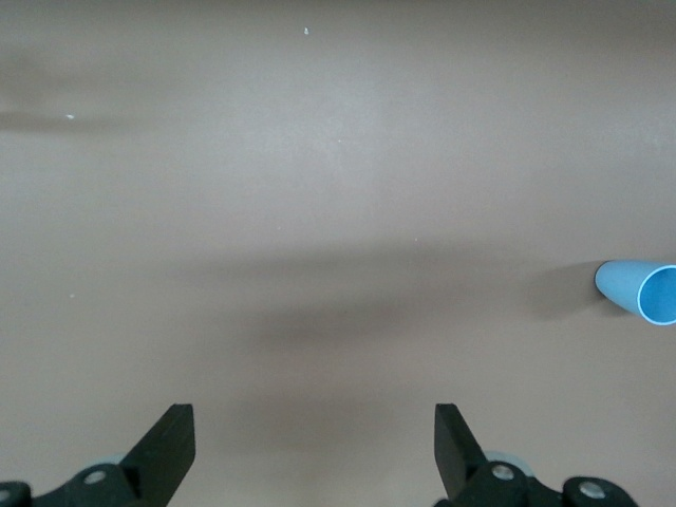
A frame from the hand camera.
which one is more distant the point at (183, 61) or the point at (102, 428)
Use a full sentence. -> Looking at the point at (183, 61) and the point at (102, 428), the one further back is the point at (102, 428).
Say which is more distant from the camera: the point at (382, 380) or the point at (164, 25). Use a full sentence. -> Depth comparison of the point at (382, 380) and the point at (164, 25): the farther is the point at (382, 380).
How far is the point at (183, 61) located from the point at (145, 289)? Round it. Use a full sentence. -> The segment joining the point at (183, 61) and the point at (145, 289) has a length of 12 inches.
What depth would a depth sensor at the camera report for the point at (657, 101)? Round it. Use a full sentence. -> In camera coordinates, the point at (657, 101) has a depth of 22 inches.
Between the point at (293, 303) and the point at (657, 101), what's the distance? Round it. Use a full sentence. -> Taking depth into account, the point at (293, 303) and the point at (657, 101) are 23 inches apart.
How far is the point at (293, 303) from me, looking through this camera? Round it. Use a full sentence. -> The camera depth at the point at (293, 303) is 24 inches.
